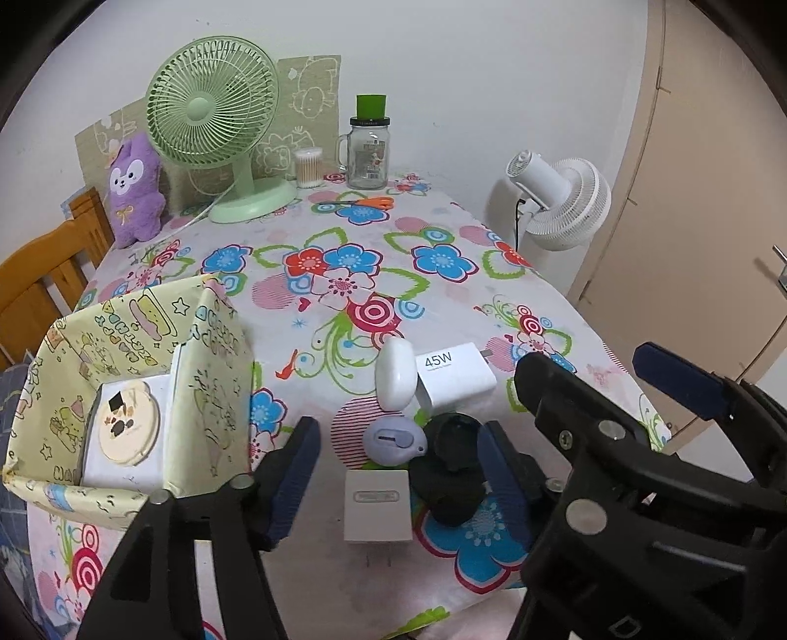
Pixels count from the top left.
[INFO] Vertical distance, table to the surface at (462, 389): 2.4 cm.
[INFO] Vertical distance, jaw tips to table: 8.3 cm.
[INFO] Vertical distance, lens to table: 20.5 cm.
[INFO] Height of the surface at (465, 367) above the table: 2.6 cm.
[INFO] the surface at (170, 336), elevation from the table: 5.4 cm.
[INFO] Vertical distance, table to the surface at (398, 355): 4.2 cm.
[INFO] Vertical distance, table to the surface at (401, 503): 2.3 cm.
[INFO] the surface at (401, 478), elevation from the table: 2.3 cm.
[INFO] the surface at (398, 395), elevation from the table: 2.9 cm.
